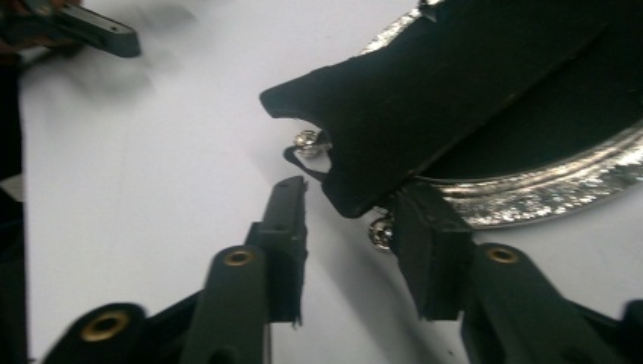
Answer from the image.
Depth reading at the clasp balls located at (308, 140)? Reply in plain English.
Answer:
Approximately 5.9 in.
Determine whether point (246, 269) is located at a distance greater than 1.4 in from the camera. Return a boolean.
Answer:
True
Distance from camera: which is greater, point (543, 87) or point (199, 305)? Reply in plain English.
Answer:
Point (543, 87) lies farther out.
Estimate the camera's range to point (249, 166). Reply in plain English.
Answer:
About 6.3 in.
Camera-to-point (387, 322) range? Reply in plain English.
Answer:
Maybe 4.2 in.
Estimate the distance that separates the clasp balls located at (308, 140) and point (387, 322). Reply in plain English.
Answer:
Looks like 3.2 in.
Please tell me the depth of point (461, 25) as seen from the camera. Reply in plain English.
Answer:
Somewhere near 5.8 in.
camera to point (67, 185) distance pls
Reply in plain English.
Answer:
Roughly 7.7 in from the viewpoint.
